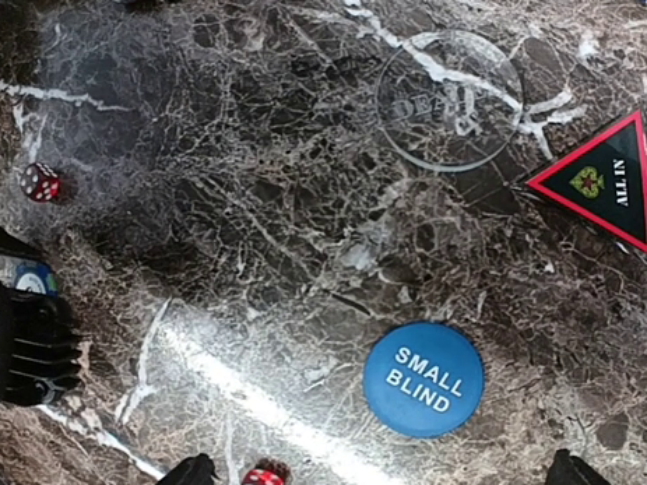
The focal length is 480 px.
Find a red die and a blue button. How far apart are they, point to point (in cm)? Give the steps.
Red die: at (39, 181), depth: about 19.8 cm
Blue button: at (425, 376), depth: about 18.6 cm
Difference across the image: about 20.7 cm
Depth difference = 19.8 - 18.6 = 1.2 cm
Straight-line distance = sqrt(difference across the image^2 + depth difference^2) = sqrt(20.7^2 + 1.2^2) = 20.7 cm
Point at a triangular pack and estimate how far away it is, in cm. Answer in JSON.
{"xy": [602, 181], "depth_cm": 17.5}
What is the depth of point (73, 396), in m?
0.21
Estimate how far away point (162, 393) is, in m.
0.20
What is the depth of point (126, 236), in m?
0.21
